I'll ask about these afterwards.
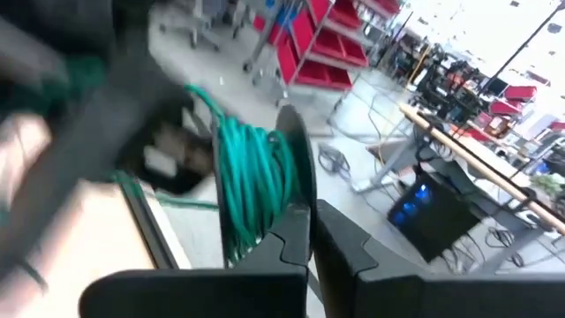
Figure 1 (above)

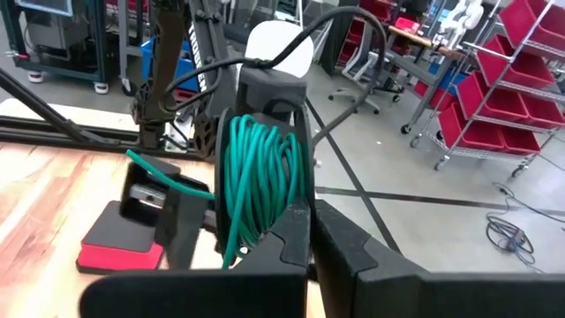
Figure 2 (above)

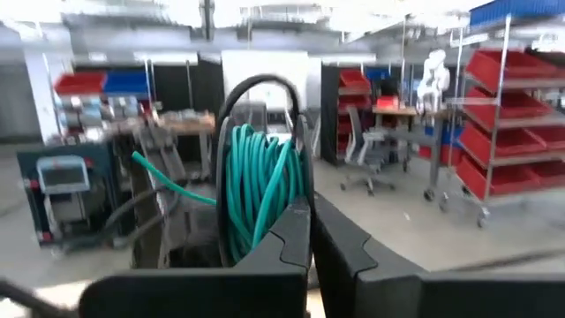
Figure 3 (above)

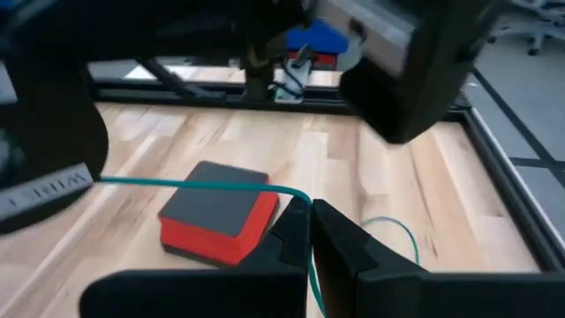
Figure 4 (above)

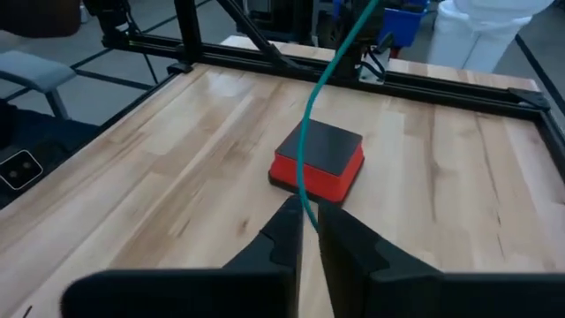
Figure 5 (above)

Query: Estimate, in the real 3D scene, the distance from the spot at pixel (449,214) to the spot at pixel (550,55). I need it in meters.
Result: 3.2
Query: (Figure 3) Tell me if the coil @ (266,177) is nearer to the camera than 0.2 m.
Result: Yes.
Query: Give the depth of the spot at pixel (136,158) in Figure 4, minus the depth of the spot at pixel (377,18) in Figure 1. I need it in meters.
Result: -2.7
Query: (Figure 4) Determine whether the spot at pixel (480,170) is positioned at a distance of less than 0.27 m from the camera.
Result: No.
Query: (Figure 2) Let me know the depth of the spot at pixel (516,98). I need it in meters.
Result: 2.7
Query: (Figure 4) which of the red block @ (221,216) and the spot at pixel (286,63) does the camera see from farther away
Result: spot at pixel (286,63)
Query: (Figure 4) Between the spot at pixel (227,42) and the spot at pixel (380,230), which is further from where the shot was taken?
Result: spot at pixel (380,230)
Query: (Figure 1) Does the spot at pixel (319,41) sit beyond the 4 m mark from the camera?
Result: No.
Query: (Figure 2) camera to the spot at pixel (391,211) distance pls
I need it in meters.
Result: 2.1
